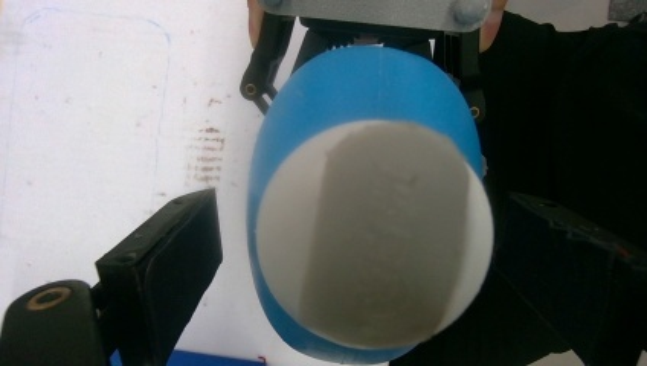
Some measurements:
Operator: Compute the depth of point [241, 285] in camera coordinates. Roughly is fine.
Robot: 39 cm.
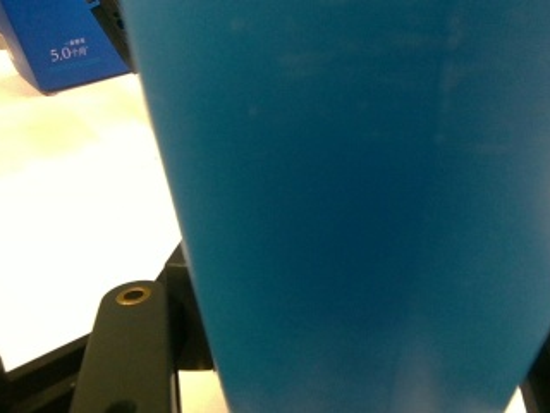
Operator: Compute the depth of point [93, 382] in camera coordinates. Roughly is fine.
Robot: 5 cm.
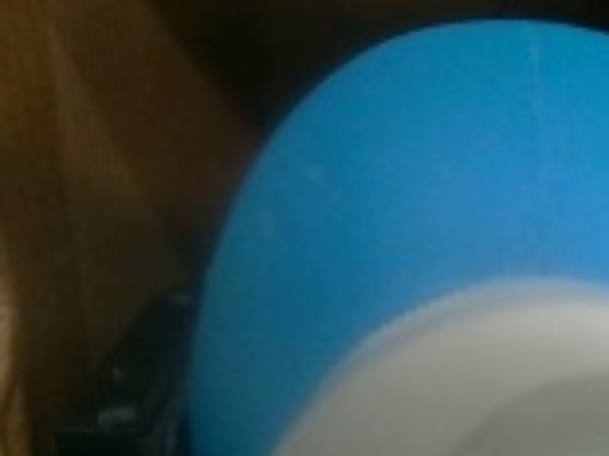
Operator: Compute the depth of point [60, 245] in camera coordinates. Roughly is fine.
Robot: 10 cm.
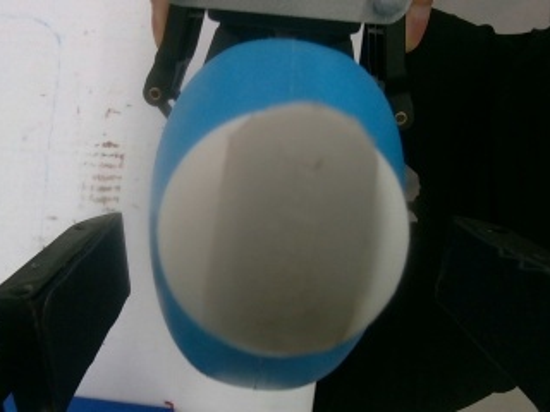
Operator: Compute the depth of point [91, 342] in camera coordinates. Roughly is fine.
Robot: 9 cm.
